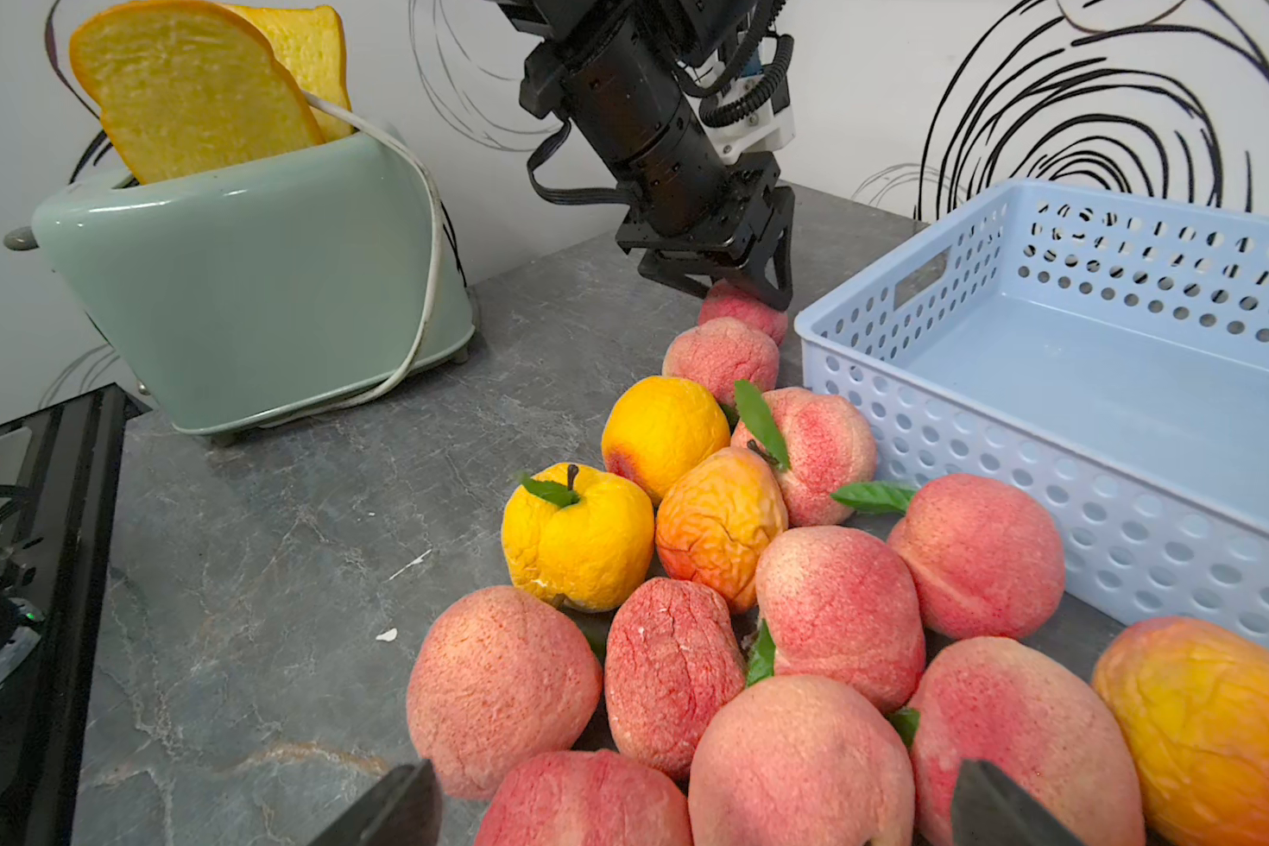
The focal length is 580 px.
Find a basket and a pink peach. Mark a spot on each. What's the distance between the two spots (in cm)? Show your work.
Basket: at (1227, 381), depth ≈ 35.6 cm
Pink peach: at (836, 585), depth ≈ 20.8 cm
Gap in the image plane ≈ 29.0 cm
Depth gap = 35.6 − 20.8 = 14.8 cm
Straight-line distance = √(gap in the image plane² + depth gap²) = √(29.0² + 14.8²) = 32.6 cm
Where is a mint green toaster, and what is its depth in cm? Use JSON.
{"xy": [243, 276], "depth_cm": 38.3}
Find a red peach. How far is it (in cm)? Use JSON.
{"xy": [980, 546], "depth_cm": 22.1}
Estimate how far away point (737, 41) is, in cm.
32.6
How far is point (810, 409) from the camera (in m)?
0.281
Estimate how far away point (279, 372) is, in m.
0.420
